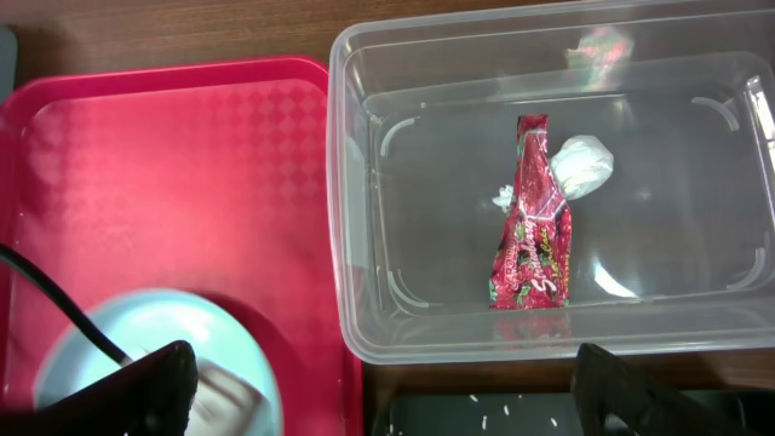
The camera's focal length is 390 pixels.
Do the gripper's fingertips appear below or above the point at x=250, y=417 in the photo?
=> Above
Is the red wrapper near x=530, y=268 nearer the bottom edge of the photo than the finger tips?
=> No
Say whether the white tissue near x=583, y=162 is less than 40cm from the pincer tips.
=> Yes
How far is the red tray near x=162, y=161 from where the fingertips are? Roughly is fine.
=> 30cm
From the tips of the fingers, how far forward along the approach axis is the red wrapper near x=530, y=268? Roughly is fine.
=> 16cm
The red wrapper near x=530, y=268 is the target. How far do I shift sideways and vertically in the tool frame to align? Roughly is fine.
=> Right by 10cm, then down by 7cm
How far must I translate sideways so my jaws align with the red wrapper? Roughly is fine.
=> Right by 10cm
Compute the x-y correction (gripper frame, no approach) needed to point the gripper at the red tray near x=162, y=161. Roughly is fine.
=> Left by 18cm, then down by 2cm
